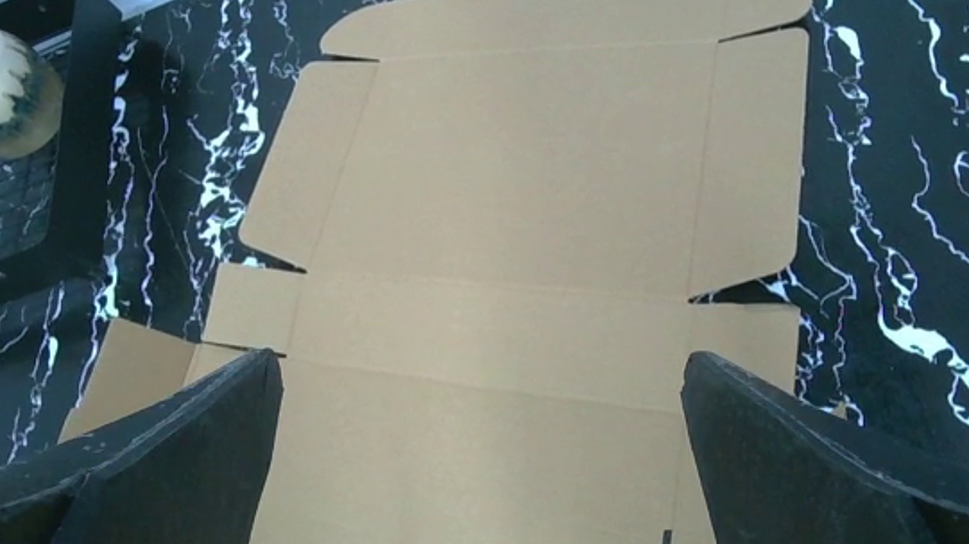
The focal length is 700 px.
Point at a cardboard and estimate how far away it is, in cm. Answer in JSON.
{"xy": [509, 190], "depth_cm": 45.8}
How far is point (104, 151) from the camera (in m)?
0.602
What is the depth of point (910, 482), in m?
0.079
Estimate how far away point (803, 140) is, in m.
0.404
